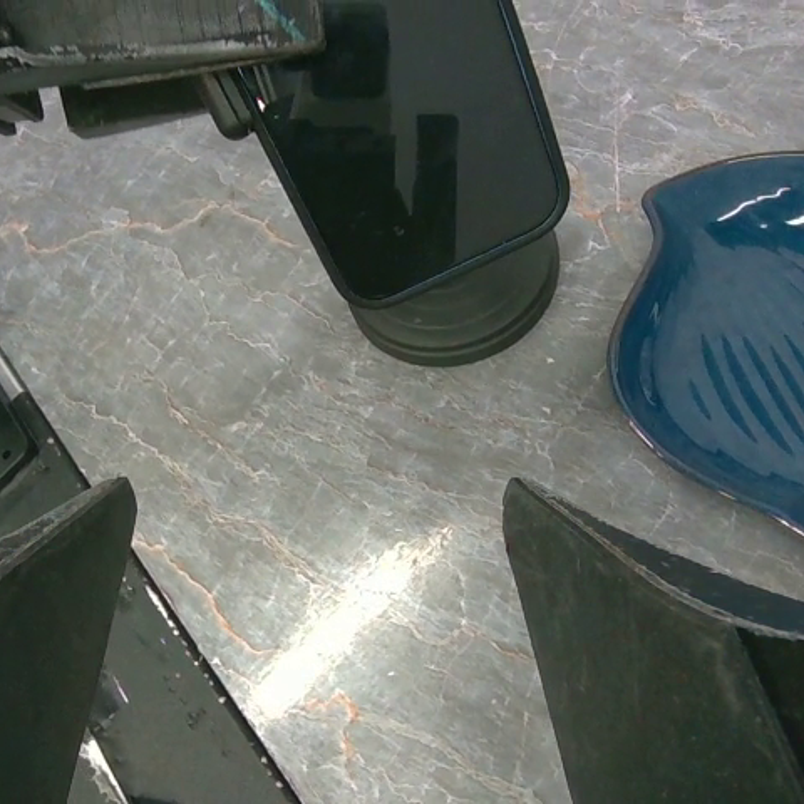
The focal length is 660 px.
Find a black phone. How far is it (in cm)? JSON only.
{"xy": [407, 138], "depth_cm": 18.1}
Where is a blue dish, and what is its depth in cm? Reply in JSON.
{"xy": [736, 355], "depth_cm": 27.8}
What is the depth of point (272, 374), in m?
0.364
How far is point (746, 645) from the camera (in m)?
0.065
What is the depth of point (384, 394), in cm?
33.6
